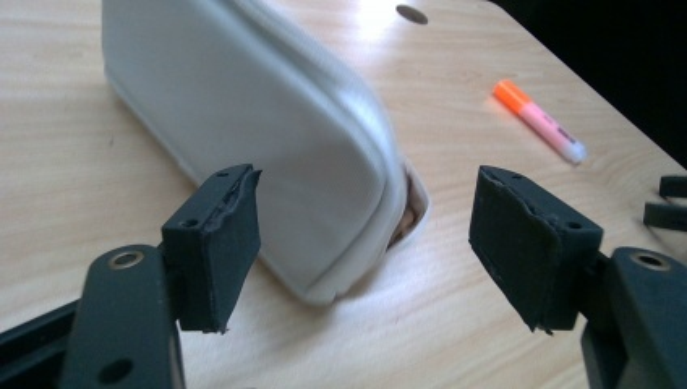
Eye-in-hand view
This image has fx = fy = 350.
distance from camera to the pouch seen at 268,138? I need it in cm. 15.9 cm
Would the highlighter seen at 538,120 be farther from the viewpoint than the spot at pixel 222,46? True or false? true
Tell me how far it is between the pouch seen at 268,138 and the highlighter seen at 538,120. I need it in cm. 33.7 cm
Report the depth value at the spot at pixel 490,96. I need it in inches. 16.1 in
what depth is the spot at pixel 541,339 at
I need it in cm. 22.4 cm
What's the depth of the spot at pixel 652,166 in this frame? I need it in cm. 43.1 cm
